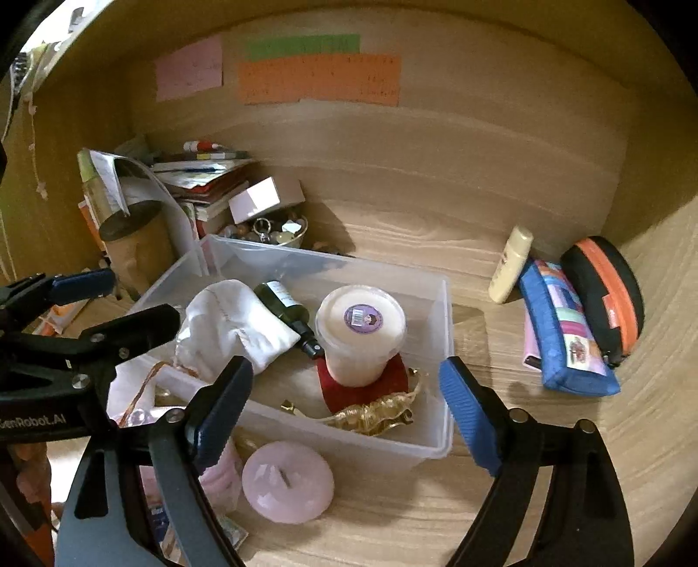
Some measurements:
Say how far the orange note near <319, 80> is from the tabletop near <560, 408>. Report lengths in cm.
Approx. 45.4 centimetres.
i need the depth for the pink disc near <288, 486>
Report lengths in cm.
Approx. 12.6 centimetres.
Distance of the tabletop near <560, 408> from the lens (cm)?
Approx. 19.4 centimetres.
Looking at this photo, what's the depth of the point at <189, 434> (cm)?
Approx. 6.1 centimetres.
